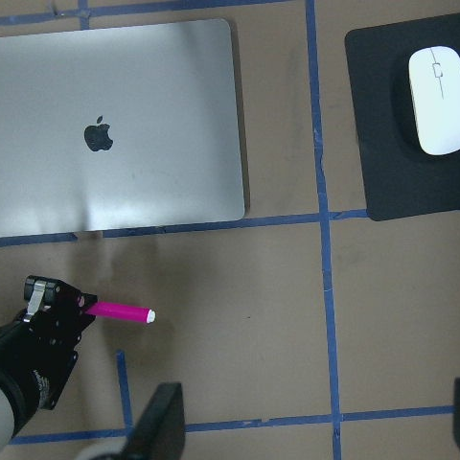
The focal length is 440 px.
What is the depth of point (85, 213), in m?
0.494
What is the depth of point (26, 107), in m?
0.481
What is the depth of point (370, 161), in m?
0.494
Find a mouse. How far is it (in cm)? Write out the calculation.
Pixel: (437, 74)
Endpoints: (433, 47), (449, 152)
Apparent size = sqrt((449 - 433)^2 + (152 - 47)^2) = 106 px
Real size ≈ 11.1 cm
Depth = focal length * real size / apparent size = 440 * 11.1 / 106 = 46.1 cm
